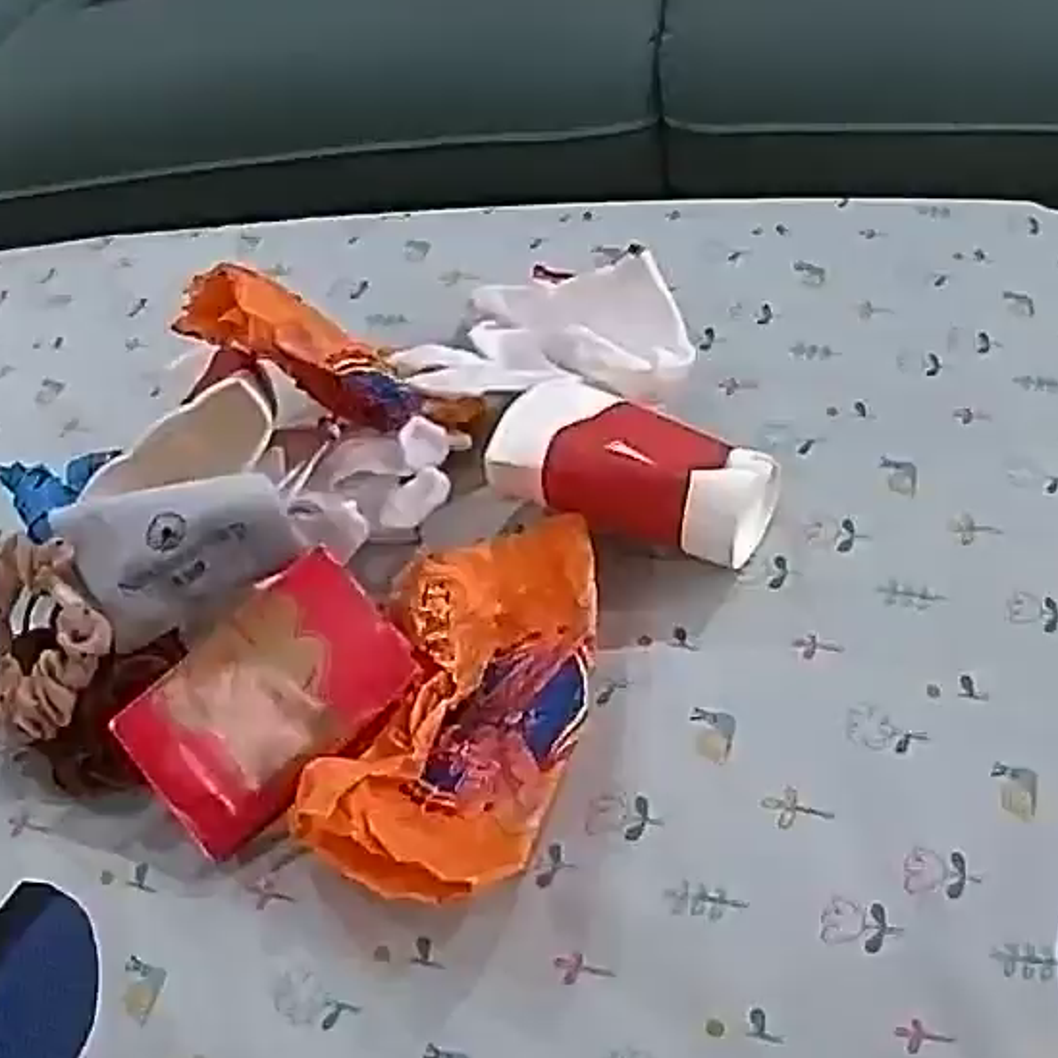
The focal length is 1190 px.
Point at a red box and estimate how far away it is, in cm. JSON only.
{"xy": [268, 710], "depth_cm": 35.0}
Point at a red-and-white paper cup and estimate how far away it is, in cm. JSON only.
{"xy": [644, 478], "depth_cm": 38.7}
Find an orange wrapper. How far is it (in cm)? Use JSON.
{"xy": [461, 729], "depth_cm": 36.8}
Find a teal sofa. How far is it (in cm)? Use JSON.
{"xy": [663, 54], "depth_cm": 90.0}
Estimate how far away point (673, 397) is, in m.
0.48
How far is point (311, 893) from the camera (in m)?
0.34
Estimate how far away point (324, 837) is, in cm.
32.8
